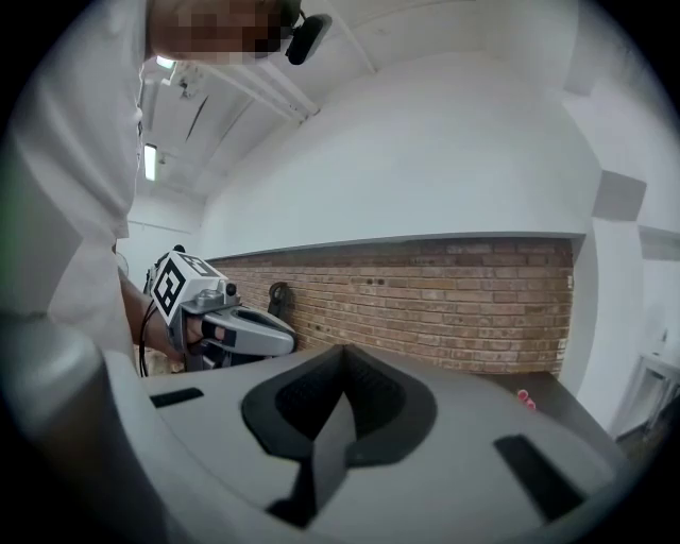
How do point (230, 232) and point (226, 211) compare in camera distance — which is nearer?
point (230, 232)

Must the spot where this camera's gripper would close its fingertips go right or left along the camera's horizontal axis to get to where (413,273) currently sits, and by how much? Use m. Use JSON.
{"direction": "right", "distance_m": 0.381}

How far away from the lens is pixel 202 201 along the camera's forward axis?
3.38 metres

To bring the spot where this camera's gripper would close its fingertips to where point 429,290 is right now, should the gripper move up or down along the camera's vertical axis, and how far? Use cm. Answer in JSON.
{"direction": "down", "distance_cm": 6.1}

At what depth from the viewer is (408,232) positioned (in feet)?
2.35

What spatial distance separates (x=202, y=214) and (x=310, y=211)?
4.50 metres

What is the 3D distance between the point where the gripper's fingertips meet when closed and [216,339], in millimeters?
147

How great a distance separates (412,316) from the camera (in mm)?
796

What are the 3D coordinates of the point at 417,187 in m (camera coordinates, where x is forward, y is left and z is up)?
(0.701, -0.361, 0.398)

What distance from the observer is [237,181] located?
2077 millimetres

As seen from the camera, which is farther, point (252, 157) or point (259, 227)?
point (252, 157)

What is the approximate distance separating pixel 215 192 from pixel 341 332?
162.51 inches

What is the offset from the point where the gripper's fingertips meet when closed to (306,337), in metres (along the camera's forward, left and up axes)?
(1.076, 0.282, -0.486)

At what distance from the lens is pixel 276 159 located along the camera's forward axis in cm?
145.7

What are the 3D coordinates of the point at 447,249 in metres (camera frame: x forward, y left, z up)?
(0.729, -0.529, 0.098)

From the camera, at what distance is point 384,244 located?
3.010 ft

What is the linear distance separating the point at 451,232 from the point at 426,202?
18.2cm

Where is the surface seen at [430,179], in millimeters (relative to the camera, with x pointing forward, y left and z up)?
(666, -424, 435)

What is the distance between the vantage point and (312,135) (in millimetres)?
1180

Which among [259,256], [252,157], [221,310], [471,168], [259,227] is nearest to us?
[221,310]

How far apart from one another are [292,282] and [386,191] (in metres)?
0.99

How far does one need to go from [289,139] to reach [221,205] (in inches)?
76.19

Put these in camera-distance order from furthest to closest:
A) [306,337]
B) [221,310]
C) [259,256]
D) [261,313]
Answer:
[259,256] > [306,337] > [261,313] > [221,310]

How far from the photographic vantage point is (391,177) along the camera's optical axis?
77.6cm

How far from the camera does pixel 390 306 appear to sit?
866 millimetres

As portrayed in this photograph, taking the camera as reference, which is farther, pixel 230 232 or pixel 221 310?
pixel 230 232

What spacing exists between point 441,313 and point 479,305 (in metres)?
0.19
